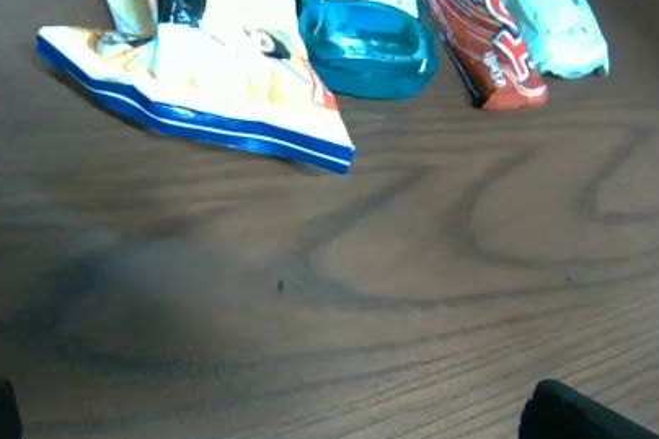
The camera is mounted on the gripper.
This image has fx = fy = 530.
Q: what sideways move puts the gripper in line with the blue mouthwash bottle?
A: Laterally, the blue mouthwash bottle lies away from the gripper tips by 2.0 inches right.
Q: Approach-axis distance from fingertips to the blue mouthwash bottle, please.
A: The along-axis distance from the fingertips to the blue mouthwash bottle works out to 8.5 inches.
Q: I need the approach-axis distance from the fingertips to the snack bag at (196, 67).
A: In the pointing direction, the distance still to close between the jaws and the snack bag at (196, 67) is 5.3 inches.
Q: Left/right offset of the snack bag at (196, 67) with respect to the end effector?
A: Measured left/right from the fingertips, the snack bag at (196, 67) sits 1.0 inches left.
